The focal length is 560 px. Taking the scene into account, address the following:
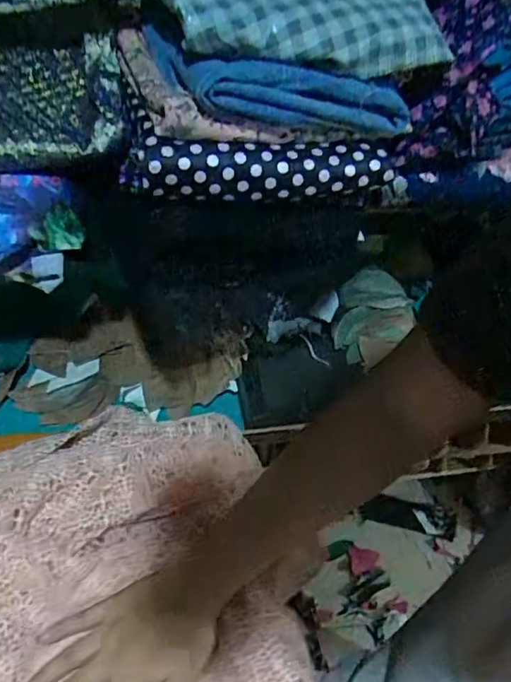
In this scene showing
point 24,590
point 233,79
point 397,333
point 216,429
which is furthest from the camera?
point 397,333

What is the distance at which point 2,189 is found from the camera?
504 mm

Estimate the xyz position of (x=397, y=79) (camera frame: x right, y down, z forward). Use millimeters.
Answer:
(118, -218, 485)

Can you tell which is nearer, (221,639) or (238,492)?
(221,639)

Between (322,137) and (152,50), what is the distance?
0.560ft

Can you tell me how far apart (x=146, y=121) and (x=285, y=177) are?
130mm

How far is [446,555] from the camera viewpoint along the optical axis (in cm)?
121.3

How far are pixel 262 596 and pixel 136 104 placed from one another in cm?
43.8

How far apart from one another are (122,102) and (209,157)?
116 millimetres

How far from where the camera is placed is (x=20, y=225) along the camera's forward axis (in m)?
0.498

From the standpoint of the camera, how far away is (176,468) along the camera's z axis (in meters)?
0.482

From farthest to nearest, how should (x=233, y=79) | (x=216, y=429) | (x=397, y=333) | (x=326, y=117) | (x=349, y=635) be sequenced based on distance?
(x=349, y=635)
(x=397, y=333)
(x=216, y=429)
(x=326, y=117)
(x=233, y=79)

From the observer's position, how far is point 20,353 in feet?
2.430

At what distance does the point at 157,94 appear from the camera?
0.461m

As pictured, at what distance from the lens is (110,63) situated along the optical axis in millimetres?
544

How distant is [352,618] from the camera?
1.114 metres

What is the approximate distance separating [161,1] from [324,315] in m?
0.439

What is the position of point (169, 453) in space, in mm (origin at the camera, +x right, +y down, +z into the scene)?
(-75, 99, 486)

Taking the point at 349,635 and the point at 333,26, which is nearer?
the point at 333,26

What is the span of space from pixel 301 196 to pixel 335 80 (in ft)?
0.321

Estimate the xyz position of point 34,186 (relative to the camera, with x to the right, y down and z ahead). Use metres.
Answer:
(-0.199, -0.139, 0.509)

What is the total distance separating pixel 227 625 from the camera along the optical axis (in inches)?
16.16

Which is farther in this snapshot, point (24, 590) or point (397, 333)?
point (397, 333)
